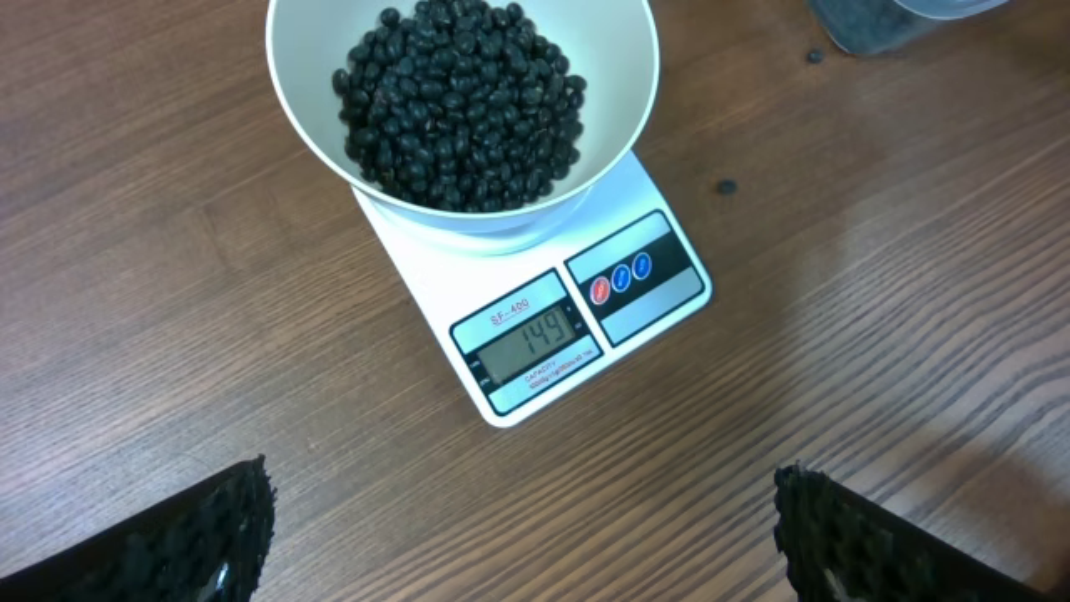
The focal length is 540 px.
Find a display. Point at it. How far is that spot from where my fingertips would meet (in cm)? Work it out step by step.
Where the fingertips would meet: pixel (531, 494), depth ≈ 9.5 cm
Display: pixel (544, 335), depth ≈ 29.5 cm
Forward = object depth - fingertip depth = 29.5 - 9.5 = 20.0 cm
Right of the fingertips ≈ 0.5 cm
Down from the fingertips ≈ -1.6 cm
Straight-line distance = sqrt(forward^2 + right^2 + down^2) = sqrt(20.0^2 + 0.5^2 + (-1.6)^2) = 20.1 cm
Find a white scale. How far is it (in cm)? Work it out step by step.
Location: (547, 298)
Opposite edges: (424, 313), (651, 182)
Apparent span = sqrt((651 - 424)^2 + (313 - 182)^2) = 262 px
True span ≈ 15.0 cm
Depth = focal length * true span / apparent span = 540 * 15.0 / 262 = 30.9 cm
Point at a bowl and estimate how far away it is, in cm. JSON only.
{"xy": [604, 32], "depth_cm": 27.4}
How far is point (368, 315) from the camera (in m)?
0.303
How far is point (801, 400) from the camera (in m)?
0.326
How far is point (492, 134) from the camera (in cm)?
27.3
